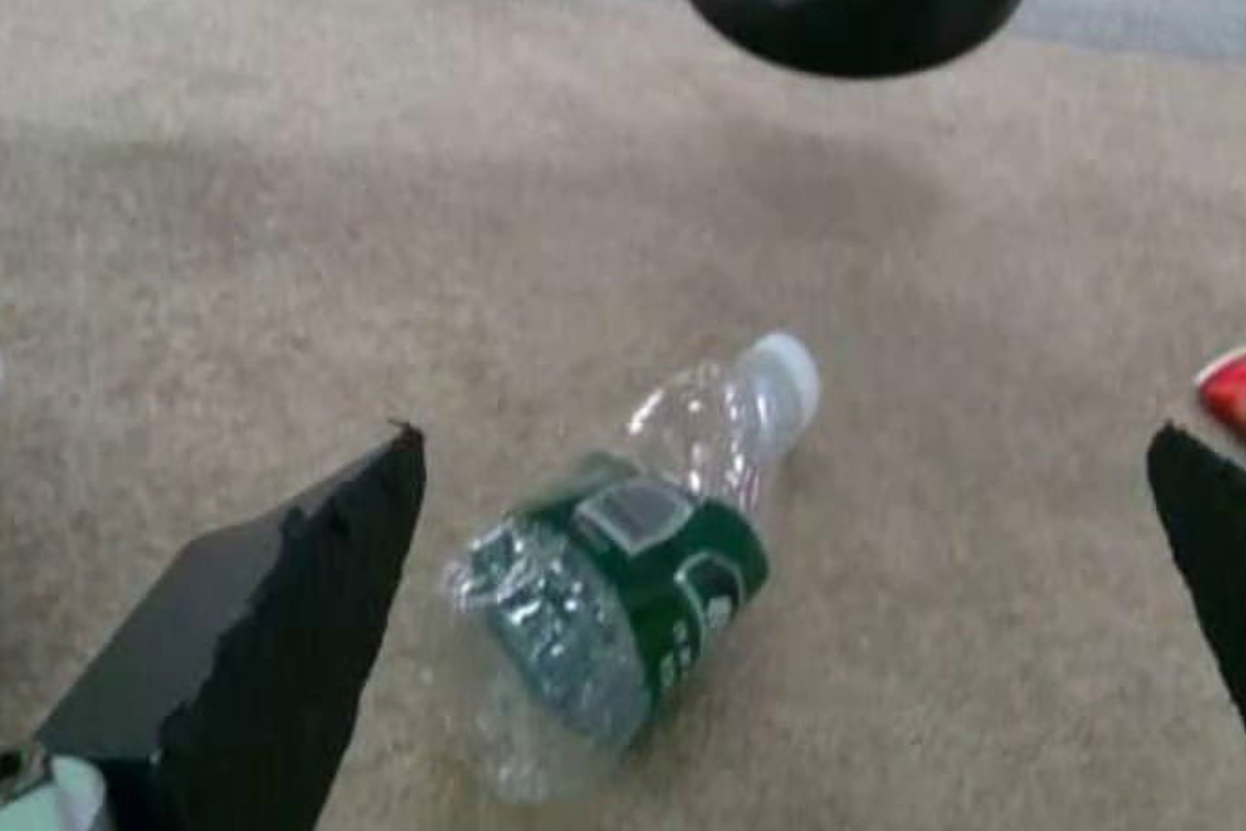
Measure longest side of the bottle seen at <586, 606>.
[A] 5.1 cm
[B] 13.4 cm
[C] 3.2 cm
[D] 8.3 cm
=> [B]
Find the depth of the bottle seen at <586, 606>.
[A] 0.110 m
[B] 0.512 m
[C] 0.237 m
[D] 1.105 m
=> [C]
